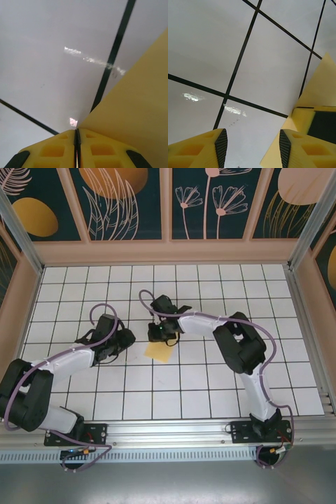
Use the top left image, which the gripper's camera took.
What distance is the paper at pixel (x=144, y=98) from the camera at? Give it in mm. 75 millimeters
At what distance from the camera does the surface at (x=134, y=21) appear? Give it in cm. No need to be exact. 7 centimeters
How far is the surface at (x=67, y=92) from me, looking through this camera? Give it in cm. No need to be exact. 9 centimeters
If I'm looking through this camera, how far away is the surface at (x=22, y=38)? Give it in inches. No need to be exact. 4 inches
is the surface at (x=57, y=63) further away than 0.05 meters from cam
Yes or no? Yes
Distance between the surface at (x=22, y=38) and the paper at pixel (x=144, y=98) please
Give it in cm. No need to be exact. 9 centimeters
